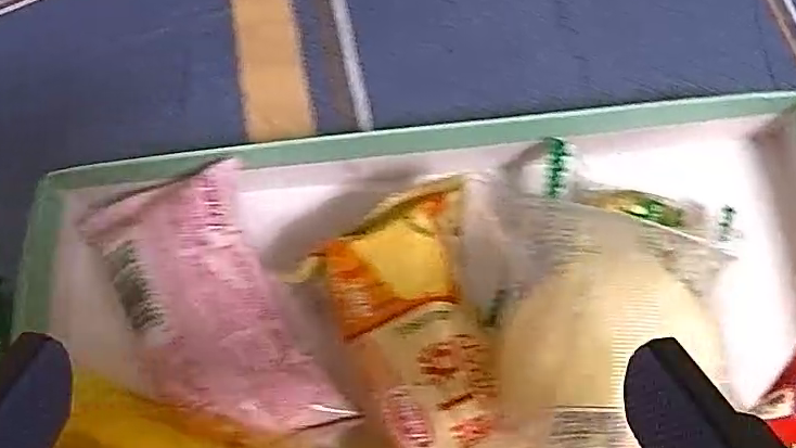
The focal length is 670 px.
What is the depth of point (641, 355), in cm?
9.6
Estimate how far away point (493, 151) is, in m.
0.227
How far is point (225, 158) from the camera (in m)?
0.227
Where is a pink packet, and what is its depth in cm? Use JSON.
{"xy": [207, 316], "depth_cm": 19.2}
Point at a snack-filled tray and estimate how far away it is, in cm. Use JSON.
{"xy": [731, 149], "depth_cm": 22.3}
